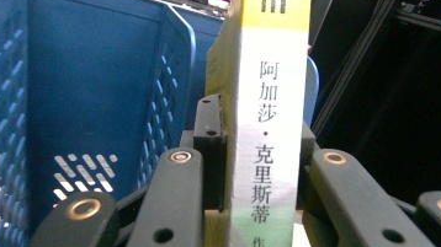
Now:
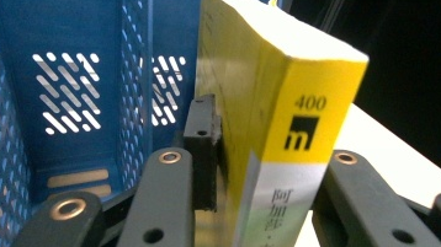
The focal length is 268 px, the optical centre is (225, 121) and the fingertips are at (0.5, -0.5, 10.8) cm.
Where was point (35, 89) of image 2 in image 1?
[50, 184]
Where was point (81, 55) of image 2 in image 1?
[101, 156]
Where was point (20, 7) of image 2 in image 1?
[52, 120]
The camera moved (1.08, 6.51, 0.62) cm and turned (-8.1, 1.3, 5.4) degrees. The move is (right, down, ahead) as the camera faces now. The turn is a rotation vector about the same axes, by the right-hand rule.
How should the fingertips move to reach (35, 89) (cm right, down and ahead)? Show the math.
Match in image 1: (50, 184)
Lens distortion: small
Corrected for the turn = (50, 184) rotated by (8.1, -1.3, -5.4) degrees = (51, 162)
Shift in y = 162 - 89 = 73 px
Pixels from centre = 162 - 121 = 41 px
Depth = (focal length * move down - pixels from centre * move ahead) / shift = (268 * 6.51 - 41 * 0.62) / 73 = (1744.68 - 25.42) / 73 = 1719.26 / 73 = 23.6 cm
Right of the camera: about -16.9 cm
Down from the camera: about -2.9 cm
Offset = (right, down, depth) - fingertips = (-16.9, -2.9, 23.6) - (0.5, -0.5, 10.8) = (-17.4, -2.4, 12.8) cm
Between the fingers? no
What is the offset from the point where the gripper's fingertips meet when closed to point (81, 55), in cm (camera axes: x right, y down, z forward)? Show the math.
Match in image 1: (101, 156)
Lens distortion: small
Corrected for the turn = (101, 156) rotated by (8.1, -1.3, -5.4) degrees = (97, 130)
Shift in y = 130 - 55 = 75 px
Pixels from centre = 130 - 121 = 9 px
Depth = (focal length * move down - pixels from centre * move ahead) / shift = (268 * 6.51 - 9 * 0.62) / 75 = (1744.68 - 5.58) / 75 = 1739.1 / 75 = 23.2 cm
Right of the camera = (x - centre x) * depth / focal length = (81 - 225) * 23.2 / 268 = -12.5 cm
Down from the camera = (y - centre y) * depth / focal length = (55 - 121) * 23.2 / 268 = -5.7 cm
Offset = (right, down, depth) - fingertips = (-12.5, -5.7, 23.2) - (0.5, -0.5, 10.8) = (-13.0, -5.2, 12.4) cm
Between the fingers? no
